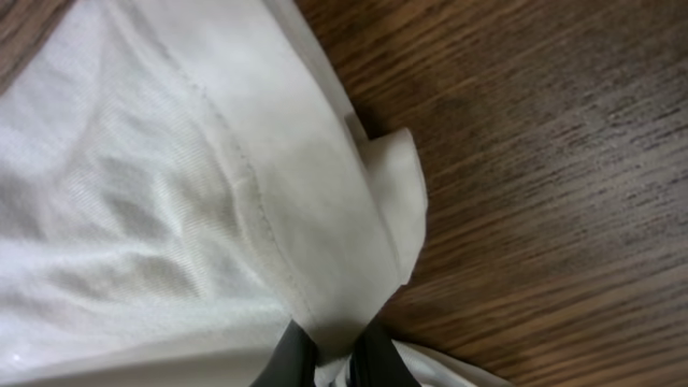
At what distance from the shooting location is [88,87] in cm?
7.3

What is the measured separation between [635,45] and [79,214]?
12.6 centimetres

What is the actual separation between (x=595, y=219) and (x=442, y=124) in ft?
0.145

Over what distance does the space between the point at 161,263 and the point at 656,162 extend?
11.7 cm

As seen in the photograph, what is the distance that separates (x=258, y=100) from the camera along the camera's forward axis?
7.1 cm

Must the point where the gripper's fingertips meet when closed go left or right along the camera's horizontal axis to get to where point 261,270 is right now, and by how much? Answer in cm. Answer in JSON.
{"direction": "left", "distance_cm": 1.9}

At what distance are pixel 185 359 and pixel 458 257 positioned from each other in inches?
3.35

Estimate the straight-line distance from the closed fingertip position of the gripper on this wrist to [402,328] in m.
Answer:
0.019

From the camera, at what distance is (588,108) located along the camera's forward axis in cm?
7.2

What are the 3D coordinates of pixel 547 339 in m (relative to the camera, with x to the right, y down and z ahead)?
(0.058, 0.041, 0.097)

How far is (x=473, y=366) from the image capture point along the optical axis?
10.4cm

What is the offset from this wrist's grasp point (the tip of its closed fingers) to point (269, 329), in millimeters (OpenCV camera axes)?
(-20, 3, 1)

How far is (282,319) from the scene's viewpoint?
0.307ft

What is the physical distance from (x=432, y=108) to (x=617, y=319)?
0.255 ft

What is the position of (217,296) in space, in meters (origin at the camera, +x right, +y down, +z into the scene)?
(-0.031, 0.026, 0.088)

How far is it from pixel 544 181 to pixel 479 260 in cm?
2.5

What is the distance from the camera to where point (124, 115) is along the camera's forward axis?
74 mm

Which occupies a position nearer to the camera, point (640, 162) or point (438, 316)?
point (640, 162)

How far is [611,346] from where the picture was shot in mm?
97

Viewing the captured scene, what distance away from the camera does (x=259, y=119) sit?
0.073 m

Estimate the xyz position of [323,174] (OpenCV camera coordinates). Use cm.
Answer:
(-0.4, -0.4, 7.6)

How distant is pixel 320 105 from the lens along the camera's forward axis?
0.070 meters

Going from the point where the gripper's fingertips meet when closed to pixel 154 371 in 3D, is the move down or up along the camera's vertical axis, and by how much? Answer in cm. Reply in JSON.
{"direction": "down", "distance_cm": 2.0}

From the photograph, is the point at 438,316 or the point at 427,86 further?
the point at 438,316
